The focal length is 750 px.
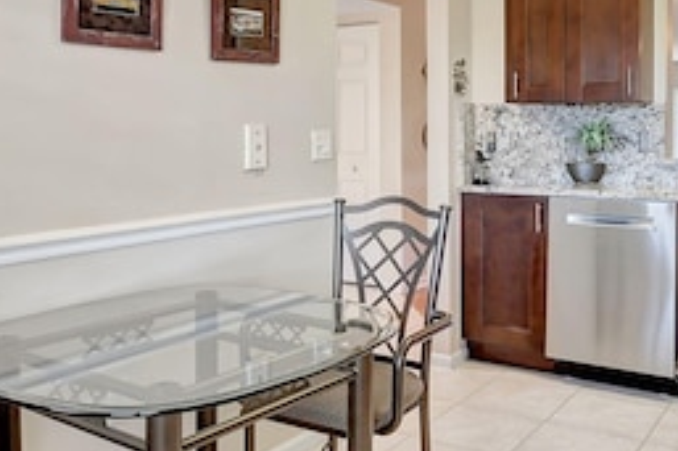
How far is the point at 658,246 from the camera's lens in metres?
3.28

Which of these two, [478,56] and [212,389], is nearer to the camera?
[212,389]

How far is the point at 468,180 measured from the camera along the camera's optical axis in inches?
159

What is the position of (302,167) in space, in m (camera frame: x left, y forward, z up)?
(0.13, 2.89, 0.23)

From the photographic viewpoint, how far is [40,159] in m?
2.04

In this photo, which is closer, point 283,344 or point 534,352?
point 283,344

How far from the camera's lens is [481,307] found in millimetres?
3904

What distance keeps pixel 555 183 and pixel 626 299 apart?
0.83 m

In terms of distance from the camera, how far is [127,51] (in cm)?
222

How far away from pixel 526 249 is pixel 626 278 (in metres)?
0.52

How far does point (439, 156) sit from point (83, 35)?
222 cm

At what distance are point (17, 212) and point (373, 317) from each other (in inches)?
37.6

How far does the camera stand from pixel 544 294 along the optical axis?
366 centimetres

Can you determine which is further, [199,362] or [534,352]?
[534,352]

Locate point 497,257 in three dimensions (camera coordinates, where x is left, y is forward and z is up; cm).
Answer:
(-82, 383, -15)

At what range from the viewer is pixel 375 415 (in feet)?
7.22

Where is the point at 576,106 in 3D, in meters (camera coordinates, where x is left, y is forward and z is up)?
(-1.30, 3.94, 0.65)

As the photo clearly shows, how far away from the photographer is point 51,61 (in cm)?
203

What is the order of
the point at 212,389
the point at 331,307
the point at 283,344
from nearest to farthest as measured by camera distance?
the point at 212,389
the point at 283,344
the point at 331,307

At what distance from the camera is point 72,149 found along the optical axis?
211cm

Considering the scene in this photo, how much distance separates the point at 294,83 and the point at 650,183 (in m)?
2.05

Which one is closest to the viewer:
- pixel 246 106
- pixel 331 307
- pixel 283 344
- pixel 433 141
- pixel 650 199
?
pixel 283 344

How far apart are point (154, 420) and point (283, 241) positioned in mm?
1412
